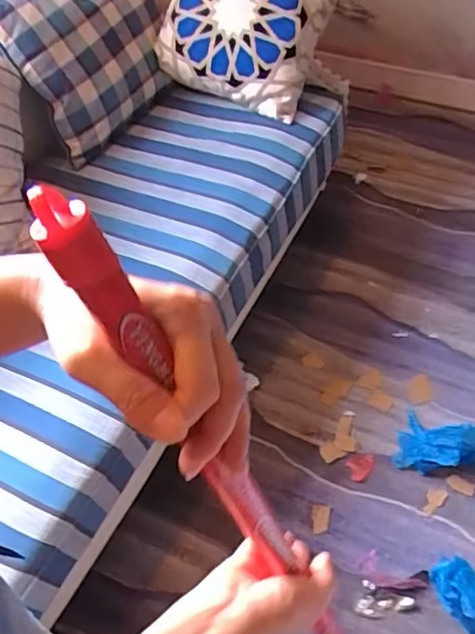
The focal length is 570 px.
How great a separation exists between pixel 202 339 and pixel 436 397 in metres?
1.250

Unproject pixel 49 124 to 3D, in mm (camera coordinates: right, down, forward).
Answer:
(-443, -451, 1382)

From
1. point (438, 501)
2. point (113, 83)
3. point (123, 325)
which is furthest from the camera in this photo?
point (113, 83)

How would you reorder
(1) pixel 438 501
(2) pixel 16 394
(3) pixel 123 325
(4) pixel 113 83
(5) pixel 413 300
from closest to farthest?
(3) pixel 123 325, (2) pixel 16 394, (1) pixel 438 501, (4) pixel 113 83, (5) pixel 413 300

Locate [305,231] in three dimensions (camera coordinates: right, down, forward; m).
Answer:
(0.212, -0.262, 1.772)

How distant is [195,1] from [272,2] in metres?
0.187

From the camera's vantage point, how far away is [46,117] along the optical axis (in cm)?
137.8

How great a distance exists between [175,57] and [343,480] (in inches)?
43.48

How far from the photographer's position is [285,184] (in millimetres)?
1357

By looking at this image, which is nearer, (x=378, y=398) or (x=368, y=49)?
(x=378, y=398)

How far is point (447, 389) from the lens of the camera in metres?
1.411

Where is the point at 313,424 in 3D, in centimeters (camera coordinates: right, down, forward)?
(18.9, 26.8, 139.5)

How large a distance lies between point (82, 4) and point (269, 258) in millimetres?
709

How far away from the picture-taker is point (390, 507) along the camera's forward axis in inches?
49.29

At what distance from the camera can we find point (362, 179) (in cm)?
193.3

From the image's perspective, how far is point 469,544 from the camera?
46.69 inches

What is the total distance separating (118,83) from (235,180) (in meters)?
0.369

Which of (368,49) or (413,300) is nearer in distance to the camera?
(413,300)

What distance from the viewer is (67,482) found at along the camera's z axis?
0.934 meters

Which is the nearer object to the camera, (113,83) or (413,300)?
(113,83)

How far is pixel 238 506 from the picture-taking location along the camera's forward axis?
0.337m

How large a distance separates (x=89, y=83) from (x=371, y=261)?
35.37 inches

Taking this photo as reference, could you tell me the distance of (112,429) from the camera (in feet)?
3.240
